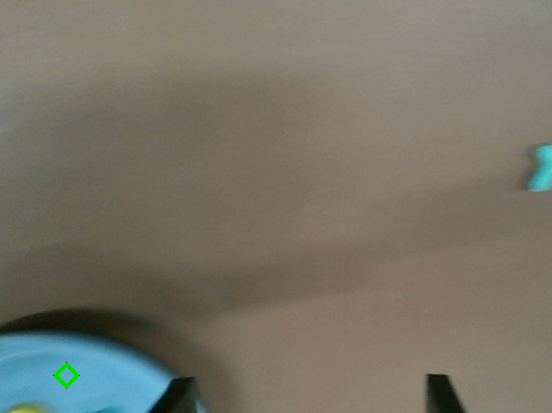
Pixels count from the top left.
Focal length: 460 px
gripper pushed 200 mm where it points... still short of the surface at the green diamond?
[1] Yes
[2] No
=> 2
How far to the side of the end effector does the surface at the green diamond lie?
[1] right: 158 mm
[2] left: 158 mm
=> 2
